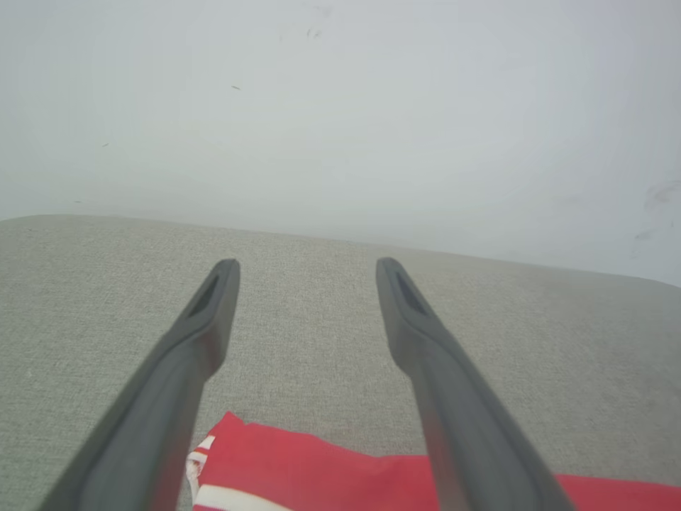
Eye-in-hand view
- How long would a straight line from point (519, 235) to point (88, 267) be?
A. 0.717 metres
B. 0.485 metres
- A.
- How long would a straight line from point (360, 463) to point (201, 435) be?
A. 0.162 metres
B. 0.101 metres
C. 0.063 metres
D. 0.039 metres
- B.
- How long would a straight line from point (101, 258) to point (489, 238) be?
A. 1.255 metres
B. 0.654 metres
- B.
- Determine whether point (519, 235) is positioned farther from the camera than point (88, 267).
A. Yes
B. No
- A.
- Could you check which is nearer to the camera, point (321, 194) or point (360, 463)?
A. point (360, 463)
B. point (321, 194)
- A.
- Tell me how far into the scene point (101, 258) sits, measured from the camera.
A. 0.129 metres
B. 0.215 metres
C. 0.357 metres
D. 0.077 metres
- C.
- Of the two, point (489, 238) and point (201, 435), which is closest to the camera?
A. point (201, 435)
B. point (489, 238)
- A.
